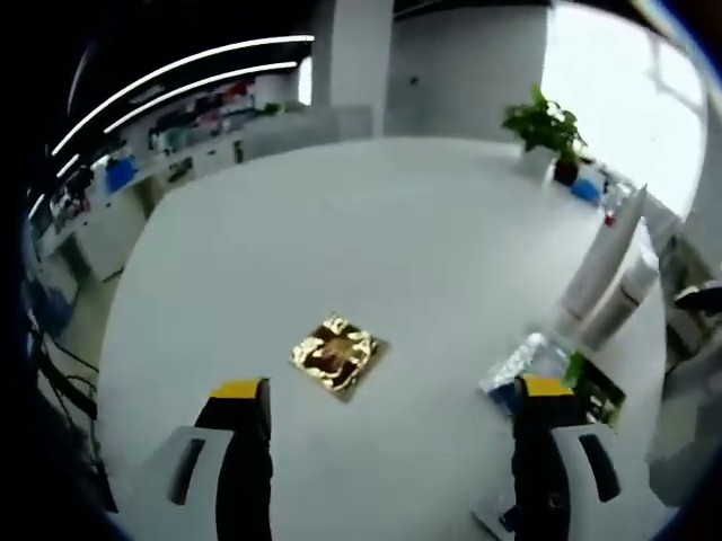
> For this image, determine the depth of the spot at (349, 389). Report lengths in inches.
6.7 inches.
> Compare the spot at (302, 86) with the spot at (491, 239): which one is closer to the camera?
The spot at (491, 239).
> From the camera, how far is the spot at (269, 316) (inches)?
8.5 inches.
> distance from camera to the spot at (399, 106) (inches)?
103.8 inches.
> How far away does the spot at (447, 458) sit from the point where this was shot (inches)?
5.1 inches.
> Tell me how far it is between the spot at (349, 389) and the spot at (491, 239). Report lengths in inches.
11.5 inches.
